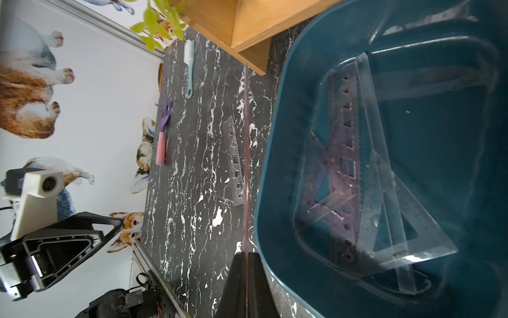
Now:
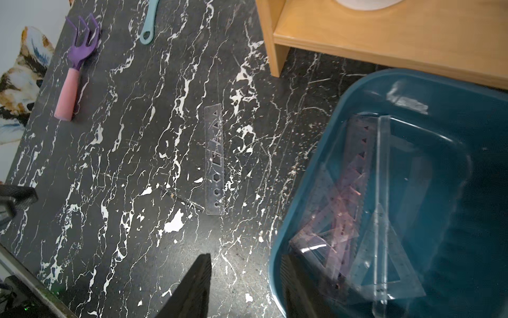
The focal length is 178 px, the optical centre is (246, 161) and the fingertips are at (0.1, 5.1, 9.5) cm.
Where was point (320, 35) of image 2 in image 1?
[257, 27]
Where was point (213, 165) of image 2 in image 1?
[233, 165]
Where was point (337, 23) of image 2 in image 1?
[267, 10]
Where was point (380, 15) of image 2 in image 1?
out of view
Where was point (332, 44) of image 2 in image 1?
[265, 28]
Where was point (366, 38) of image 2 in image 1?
[288, 6]
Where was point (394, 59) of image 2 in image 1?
[312, 7]
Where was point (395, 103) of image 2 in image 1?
[369, 37]
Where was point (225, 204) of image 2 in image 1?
[245, 194]
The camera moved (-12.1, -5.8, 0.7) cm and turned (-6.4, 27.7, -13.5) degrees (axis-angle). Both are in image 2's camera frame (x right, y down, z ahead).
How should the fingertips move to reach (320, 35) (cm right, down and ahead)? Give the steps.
In image 1: (257, 27)
Lens distortion: small
Without the rotation = (257, 27) rotated by (6.4, -27.7, 13.5) degrees = (204, -18)
Shift in x = 204 - 320 = -116 px
Pixels from centre = 204 - 246 = -42 px
Depth = (focal length * move right - pixels from centre * move ahead) / shift = (178 * (-12.1) - (-42) * 0.7) / (-116) = (-2153.8 - (-29.4)) / (-116) = -2124.4 / (-116) = 18.3 cm
Right of the camera ~ 7.6 cm
Down from the camera ~ -12.1 cm
From the fingertips = (right, down, depth) - fingertips = (7.6, -12.1, 18.3) - (0.1, 5.1, 9.5) = (7.5, -17.2, 8.8) cm
Between the fingers? no
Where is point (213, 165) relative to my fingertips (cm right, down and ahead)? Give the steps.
In image 1: (233, 165)
Lens distortion: small
Without the rotation = (233, 165) rotated by (6.4, -27.7, 13.5) degrees = (138, 129)
Shift in x = 138 - 213 = -75 px
Pixels from centre = 138 - 246 = -108 px
Depth = (focal length * move right - pixels from centre * move ahead) / shift = (178 * (-12.1) - (-108) * 0.7) / (-75) = (-2153.8 - (-75.6)) / (-75) = -2078.2 / (-75) = 27.7 cm
Right of the camera = (x - centre x) * depth / focal length = (213 - 246) * 27.7 / 178 = -5.1 cm
Down from the camera = (y - centre y) * depth / focal length = (165 - 161) * 27.7 / 178 = 0.6 cm
From the fingertips = (right, down, depth) - fingertips = (-5.1, 0.6, 27.7) - (0.1, 5.1, 9.5) = (-5.2, -4.5, 18.2) cm
Between the fingers? no
